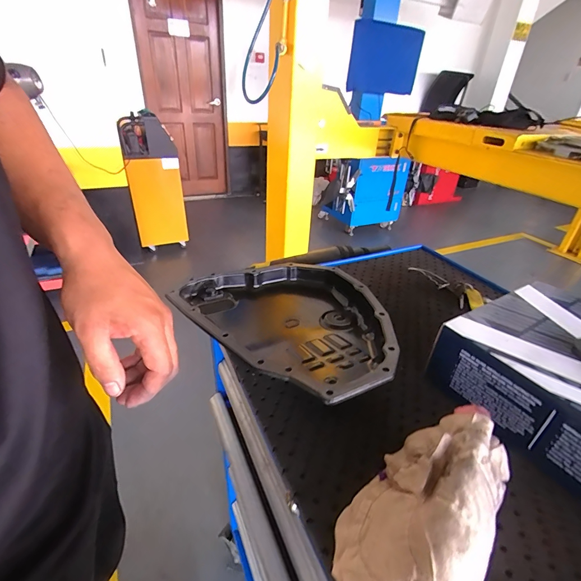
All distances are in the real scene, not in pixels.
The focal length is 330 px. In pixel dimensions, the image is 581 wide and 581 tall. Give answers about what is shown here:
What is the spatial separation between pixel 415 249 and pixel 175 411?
3.701 feet

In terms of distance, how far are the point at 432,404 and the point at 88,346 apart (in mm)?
342

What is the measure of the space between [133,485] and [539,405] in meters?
1.331

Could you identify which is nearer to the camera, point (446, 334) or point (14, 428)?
point (14, 428)

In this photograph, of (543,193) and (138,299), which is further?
(543,193)

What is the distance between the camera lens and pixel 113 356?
0.924 ft

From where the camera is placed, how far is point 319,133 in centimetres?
152.7

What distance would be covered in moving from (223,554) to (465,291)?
3.683 feet

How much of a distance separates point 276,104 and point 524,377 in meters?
1.411

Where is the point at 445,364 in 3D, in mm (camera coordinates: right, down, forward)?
(167, 80, 360)

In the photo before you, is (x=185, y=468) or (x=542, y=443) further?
(x=185, y=468)

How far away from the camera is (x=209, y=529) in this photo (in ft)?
3.689

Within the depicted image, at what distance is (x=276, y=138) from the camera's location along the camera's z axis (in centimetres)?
147.2

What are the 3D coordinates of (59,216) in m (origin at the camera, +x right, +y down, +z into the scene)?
(-0.203, -0.065, 0.295)

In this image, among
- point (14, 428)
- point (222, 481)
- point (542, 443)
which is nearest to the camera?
point (14, 428)

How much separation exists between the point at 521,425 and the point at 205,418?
1236mm

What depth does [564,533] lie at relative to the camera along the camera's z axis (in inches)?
10.10

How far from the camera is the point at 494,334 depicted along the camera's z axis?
339 mm

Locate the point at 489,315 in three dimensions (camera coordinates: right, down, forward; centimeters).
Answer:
(21.7, 2.7, 36.6)

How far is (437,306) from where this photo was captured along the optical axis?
513mm

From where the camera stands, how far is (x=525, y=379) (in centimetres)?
29.0

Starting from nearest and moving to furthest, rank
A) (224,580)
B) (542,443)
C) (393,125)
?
(542,443), (224,580), (393,125)

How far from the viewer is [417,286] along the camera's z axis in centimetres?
56.4
